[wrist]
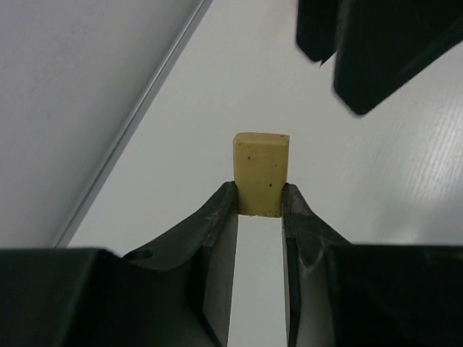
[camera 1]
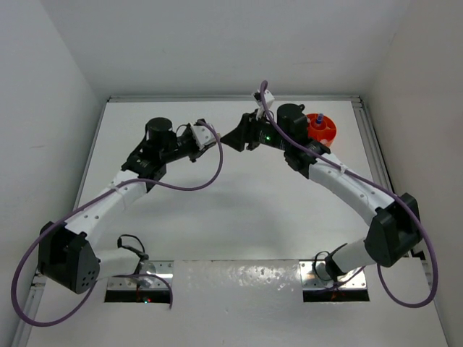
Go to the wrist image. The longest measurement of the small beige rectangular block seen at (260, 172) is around 3.4 cm.
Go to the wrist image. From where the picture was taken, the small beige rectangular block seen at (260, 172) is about 13.2 cm away.
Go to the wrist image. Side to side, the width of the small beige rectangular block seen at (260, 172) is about 2.1 cm.
